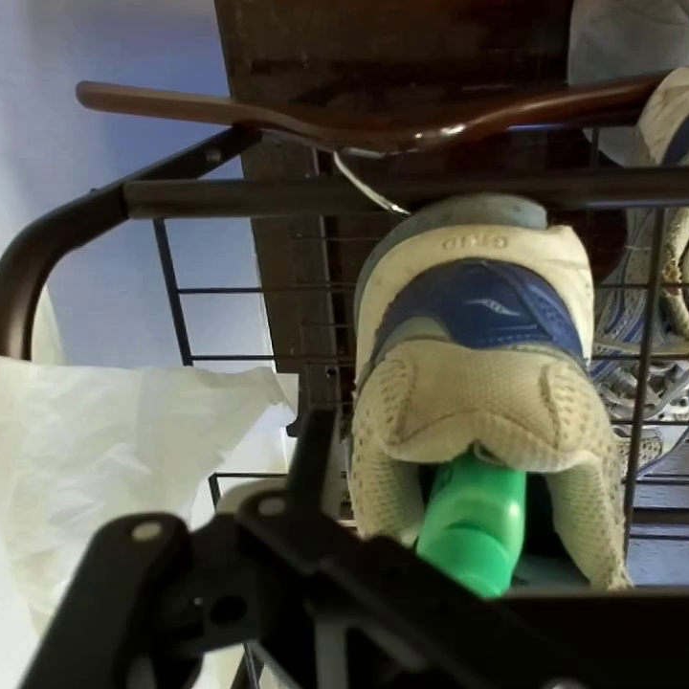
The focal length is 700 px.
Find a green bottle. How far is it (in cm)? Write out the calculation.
Position in the image: (473, 532)
Opposite edges: (427, 507), (524, 534)
Span in the image = √((524 - 427)² + (534 - 507)²) = 101 px
True span ≈ 2.5 cm
Distance = focal length × true span / span in the image = 700 × 2.5 / 101 = 17.3 cm
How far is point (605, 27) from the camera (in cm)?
45.5
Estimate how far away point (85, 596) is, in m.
0.093
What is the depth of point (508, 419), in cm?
17.1
